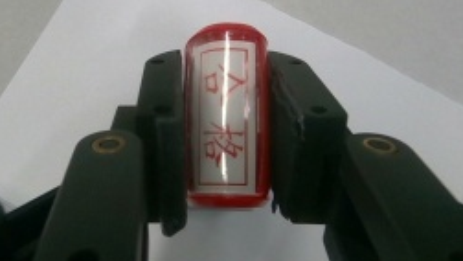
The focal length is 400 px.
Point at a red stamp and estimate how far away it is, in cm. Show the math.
Position in the image: (225, 114)
Endpoints: (226, 22), (226, 206)
Size in the image = 206 − 22 = 184 px
Real size ≈ 4.8 cm
Depth = focal length × real size / size in the image = 400 × 4.8 / 184 = 10.4 cm
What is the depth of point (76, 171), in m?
0.071
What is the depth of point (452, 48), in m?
0.143
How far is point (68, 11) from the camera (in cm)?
13.9
